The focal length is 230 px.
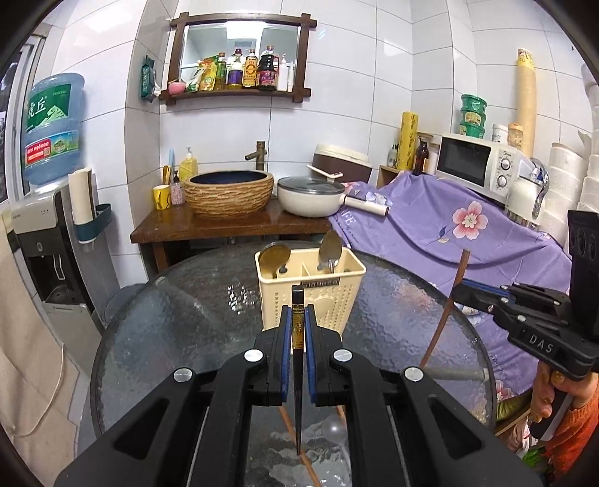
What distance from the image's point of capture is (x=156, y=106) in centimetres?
81.0

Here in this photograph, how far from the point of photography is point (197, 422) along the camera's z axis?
2.18 inches

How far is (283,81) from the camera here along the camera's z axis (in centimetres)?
89.6

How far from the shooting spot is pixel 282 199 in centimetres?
89.9

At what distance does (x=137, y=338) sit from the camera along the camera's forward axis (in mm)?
327

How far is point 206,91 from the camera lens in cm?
82.3

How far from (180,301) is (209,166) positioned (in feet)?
2.902

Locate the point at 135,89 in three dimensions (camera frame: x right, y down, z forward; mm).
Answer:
(-642, -638, 553)

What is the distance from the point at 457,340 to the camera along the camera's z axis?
37.2cm

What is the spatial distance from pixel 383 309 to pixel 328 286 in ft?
0.769

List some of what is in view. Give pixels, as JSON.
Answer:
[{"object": "round glass table", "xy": [169, 337]}]

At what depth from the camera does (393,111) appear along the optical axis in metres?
1.162

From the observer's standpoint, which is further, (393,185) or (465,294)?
(393,185)

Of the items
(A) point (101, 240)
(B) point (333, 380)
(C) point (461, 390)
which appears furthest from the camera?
(A) point (101, 240)

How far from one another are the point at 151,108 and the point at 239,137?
1.639 feet

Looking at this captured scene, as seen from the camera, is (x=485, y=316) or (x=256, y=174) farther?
(x=256, y=174)

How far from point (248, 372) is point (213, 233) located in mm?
784

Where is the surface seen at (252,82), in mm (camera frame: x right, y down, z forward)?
(-224, -809, 865)
